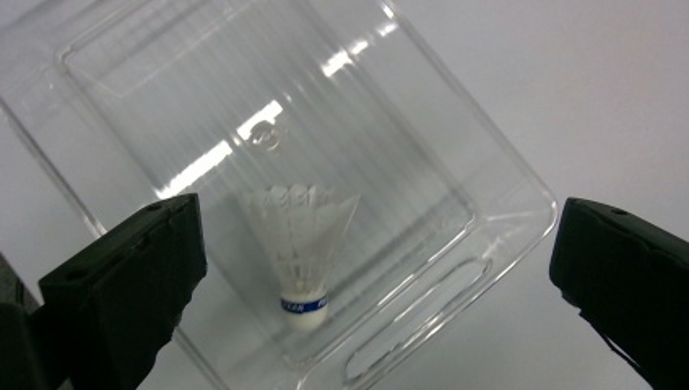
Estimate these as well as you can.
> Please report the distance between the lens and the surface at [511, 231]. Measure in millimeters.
226 mm
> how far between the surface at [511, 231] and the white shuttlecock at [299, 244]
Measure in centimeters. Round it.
14 cm
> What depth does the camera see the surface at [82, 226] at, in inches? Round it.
8 in
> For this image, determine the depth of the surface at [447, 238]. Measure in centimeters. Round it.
22 cm
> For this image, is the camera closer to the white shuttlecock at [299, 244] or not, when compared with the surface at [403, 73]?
yes
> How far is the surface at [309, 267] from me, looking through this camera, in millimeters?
185 mm
